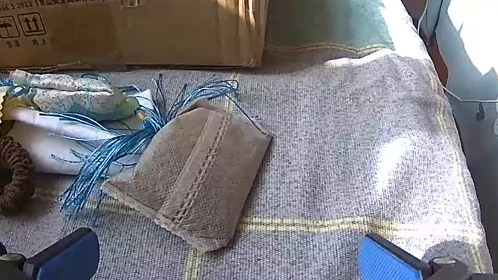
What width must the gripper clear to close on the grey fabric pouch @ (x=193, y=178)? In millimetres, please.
It measures about 55 mm.
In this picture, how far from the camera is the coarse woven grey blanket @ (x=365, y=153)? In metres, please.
Somewhere near 0.224 m.
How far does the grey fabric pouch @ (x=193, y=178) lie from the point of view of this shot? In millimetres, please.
I'd say 191 mm.
